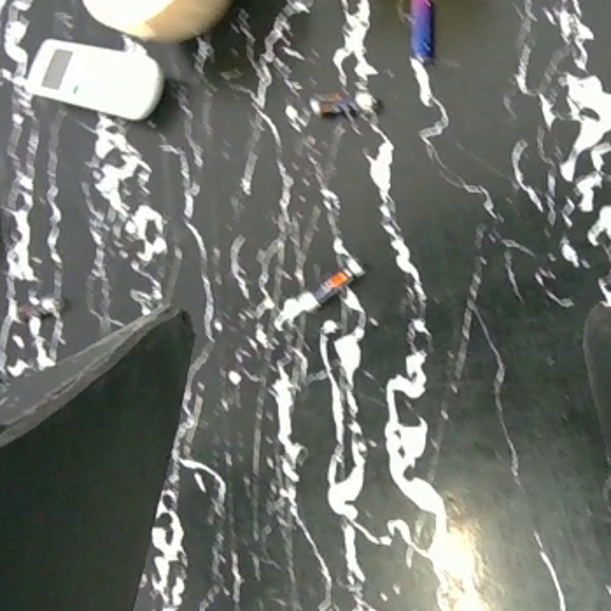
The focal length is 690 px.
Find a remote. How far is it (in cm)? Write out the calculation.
Position in the image: (93, 77)
Endpoints: (89, 109), (101, 47)
Size in pixels = √((101 − 89)² + (109 − 47)²) = 63 px
Physical size ≈ 5.0 cm
Depth = focal length × physical size ÷ size in pixels = 690 × 5.0 ÷ 63 = 54.8 cm
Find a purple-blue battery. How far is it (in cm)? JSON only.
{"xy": [419, 2], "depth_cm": 41.9}
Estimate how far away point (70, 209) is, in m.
0.527
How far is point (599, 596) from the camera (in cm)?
30.1
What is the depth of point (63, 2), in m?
0.606
